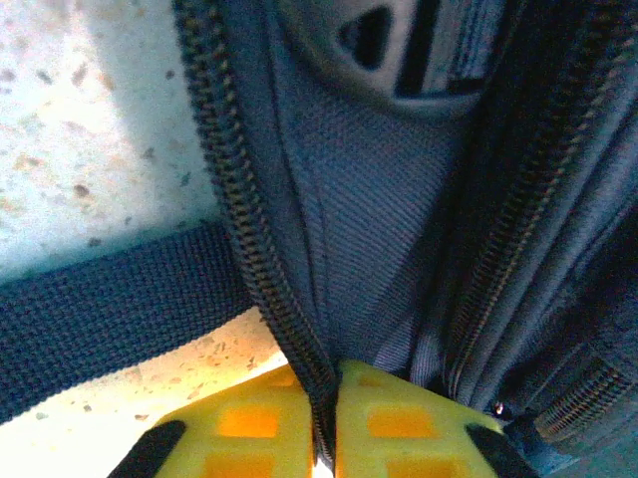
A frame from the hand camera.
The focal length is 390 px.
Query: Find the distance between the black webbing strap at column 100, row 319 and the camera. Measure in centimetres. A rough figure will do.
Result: About 6 centimetres
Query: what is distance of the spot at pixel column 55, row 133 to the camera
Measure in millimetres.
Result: About 51 millimetres
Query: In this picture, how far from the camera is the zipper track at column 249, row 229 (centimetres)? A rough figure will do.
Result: About 6 centimetres
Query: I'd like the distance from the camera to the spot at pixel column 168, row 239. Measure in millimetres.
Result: About 65 millimetres
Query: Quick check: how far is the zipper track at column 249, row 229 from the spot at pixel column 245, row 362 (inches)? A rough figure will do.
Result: About 2 inches
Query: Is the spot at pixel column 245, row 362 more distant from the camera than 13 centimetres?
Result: No
